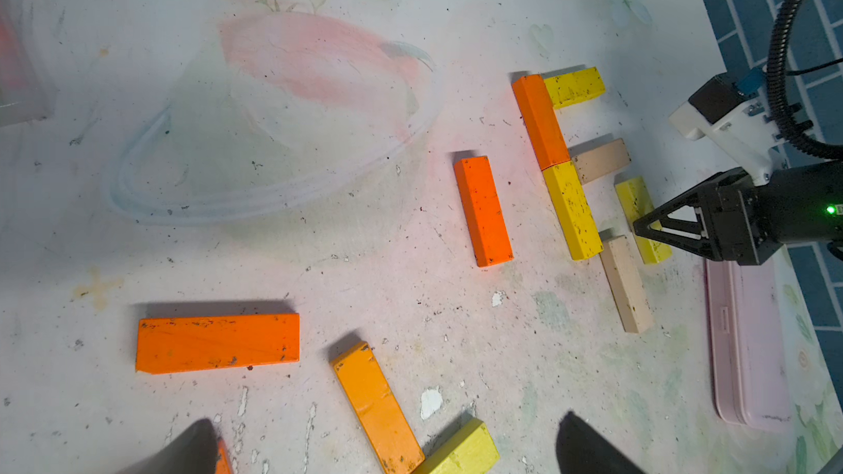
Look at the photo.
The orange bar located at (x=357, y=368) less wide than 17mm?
No.
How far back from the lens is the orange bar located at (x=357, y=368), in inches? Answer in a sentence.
The orange bar located at (x=357, y=368) is at a depth of 9.3in.
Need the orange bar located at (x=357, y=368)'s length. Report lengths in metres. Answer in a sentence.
The longest visible dimension of the orange bar located at (x=357, y=368) is 0.088m.
